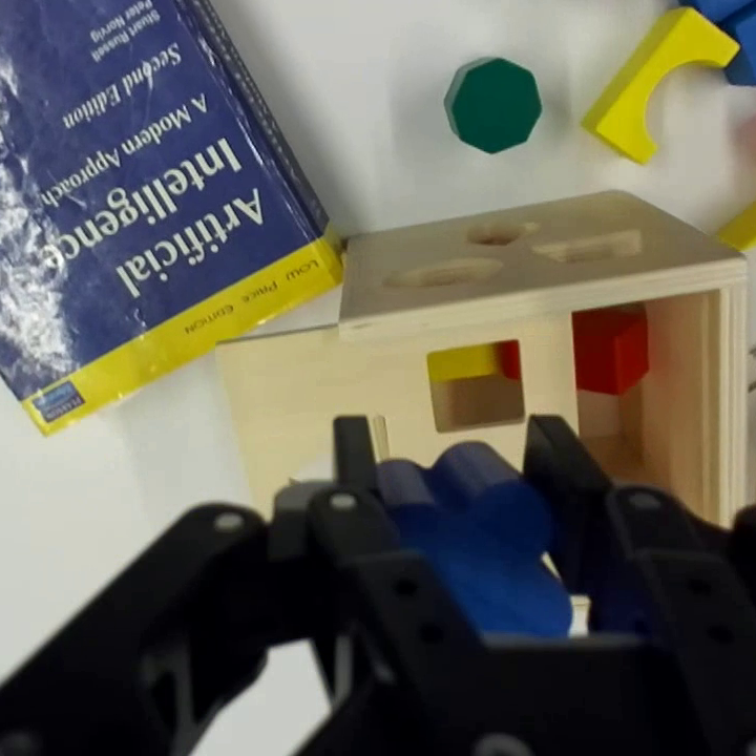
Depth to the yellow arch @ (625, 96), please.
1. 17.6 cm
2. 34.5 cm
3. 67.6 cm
2.
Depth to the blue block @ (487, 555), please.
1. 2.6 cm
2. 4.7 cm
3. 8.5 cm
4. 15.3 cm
4.
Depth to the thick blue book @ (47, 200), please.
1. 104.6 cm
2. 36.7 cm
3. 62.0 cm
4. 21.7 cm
2.
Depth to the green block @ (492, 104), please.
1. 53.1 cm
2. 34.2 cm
2.
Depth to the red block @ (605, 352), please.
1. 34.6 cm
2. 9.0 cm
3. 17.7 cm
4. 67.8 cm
1.
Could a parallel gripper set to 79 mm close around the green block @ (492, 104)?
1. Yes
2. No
1.
